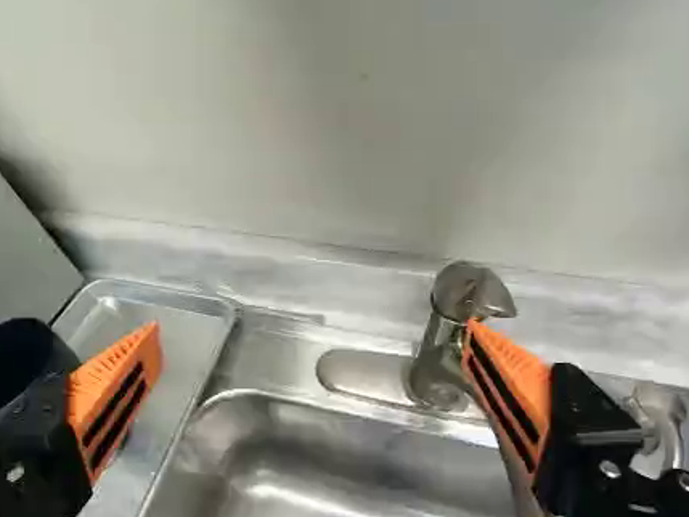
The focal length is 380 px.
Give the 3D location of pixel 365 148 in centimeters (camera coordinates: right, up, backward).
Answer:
(1.8, 10.3, -35.7)

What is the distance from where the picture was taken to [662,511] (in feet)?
0.36

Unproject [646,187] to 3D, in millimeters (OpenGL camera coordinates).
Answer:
(251, 60, -341)

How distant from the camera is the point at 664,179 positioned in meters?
0.33

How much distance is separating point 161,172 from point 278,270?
18.0 centimetres

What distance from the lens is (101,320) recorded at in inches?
19.98

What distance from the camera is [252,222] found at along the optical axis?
45.8 centimetres

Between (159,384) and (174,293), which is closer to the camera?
(159,384)

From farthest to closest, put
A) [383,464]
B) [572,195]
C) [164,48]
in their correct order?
1. [383,464]
2. [572,195]
3. [164,48]

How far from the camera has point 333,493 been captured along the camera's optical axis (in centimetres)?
53.6

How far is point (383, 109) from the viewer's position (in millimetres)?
326

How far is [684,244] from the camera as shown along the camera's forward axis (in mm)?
379

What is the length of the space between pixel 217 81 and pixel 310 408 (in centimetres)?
35.3

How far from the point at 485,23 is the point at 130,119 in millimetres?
337

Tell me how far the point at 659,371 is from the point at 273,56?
0.52 meters

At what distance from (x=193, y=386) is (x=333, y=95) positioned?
360 millimetres

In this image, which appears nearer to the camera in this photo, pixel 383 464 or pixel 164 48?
pixel 164 48

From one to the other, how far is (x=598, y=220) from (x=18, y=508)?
1.427 feet

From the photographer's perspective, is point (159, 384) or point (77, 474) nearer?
point (77, 474)

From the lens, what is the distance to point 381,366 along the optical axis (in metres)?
0.45

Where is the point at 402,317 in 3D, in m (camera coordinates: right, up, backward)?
(0.069, -0.072, -0.488)

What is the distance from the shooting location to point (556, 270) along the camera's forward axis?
432 mm

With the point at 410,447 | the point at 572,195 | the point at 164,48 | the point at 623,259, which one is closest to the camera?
the point at 164,48
